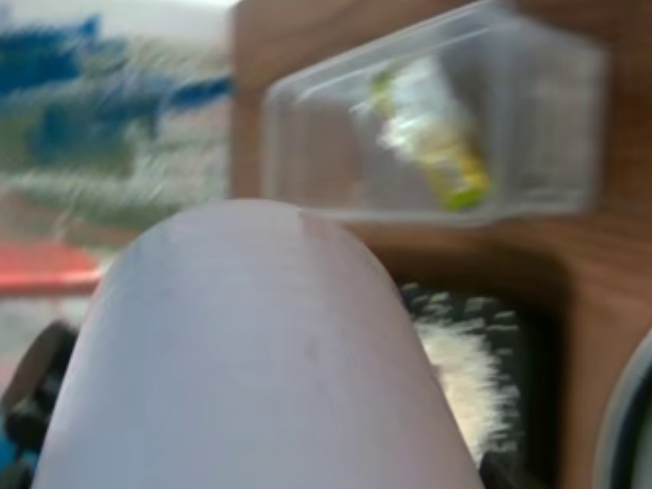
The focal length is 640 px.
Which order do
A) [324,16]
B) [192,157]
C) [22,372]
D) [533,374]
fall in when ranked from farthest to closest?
[192,157] > [324,16] > [533,374] > [22,372]

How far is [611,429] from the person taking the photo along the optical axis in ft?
1.308

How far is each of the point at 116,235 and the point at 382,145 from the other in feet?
1.623

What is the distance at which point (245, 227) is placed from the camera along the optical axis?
0.112 metres

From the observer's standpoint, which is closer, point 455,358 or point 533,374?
point 533,374

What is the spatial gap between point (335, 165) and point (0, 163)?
0.499 metres

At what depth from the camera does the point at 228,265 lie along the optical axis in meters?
0.100

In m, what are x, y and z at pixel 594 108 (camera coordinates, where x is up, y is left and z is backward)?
(0.086, -0.169, -0.426)

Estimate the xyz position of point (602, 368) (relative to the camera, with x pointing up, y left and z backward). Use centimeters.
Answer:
(-8.1, -17.9, -42.7)

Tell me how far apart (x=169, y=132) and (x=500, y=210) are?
0.691 meters

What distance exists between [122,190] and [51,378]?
25.95 inches

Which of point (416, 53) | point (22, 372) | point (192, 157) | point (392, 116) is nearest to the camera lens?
point (22, 372)

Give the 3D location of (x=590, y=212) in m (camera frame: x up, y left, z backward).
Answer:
(0.021, -0.173, -0.437)

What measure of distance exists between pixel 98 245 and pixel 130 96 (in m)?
0.227

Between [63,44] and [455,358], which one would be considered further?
[63,44]

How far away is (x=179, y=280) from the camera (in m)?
0.098

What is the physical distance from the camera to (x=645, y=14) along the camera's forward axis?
0.405 metres

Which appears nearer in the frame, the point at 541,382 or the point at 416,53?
the point at 541,382

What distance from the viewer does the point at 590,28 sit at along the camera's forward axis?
0.437 m

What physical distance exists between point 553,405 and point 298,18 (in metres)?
0.549

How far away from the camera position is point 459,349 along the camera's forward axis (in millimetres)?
539

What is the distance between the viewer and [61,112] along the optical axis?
0.888 meters

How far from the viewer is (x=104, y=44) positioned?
35.52 inches
